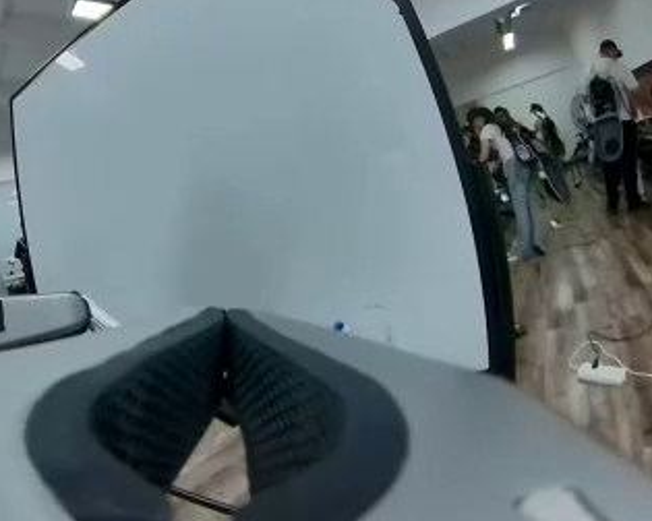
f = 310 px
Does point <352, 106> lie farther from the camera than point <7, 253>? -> no
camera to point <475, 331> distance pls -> Looks like 51 centimeters.
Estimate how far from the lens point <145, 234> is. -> 60 centimeters or so.
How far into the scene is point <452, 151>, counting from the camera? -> Point <452, 151> sits about 44 centimeters away.
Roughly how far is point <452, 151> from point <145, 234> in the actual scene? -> The distance is about 59 centimeters.
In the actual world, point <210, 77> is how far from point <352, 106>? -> Approximately 27 centimeters.
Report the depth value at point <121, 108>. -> Maybe 53 centimeters.
